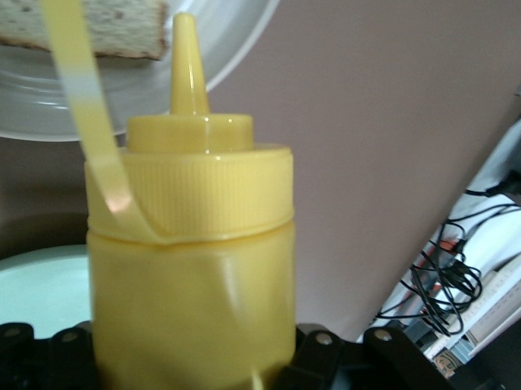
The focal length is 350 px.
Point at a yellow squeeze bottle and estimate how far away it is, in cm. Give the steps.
Pixel: (193, 305)
Endpoints: (88, 203), (292, 200)
Size in pixels = √((292 - 88)² + (203 - 200)²) = 204 px
Physical size ≈ 5.1 cm
Distance from the camera = focal length × physical size / size in pixels = 350 × 5.1 / 204 = 8.7 cm
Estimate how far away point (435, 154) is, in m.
0.39
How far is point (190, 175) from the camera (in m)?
0.08
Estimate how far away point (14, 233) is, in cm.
21.8
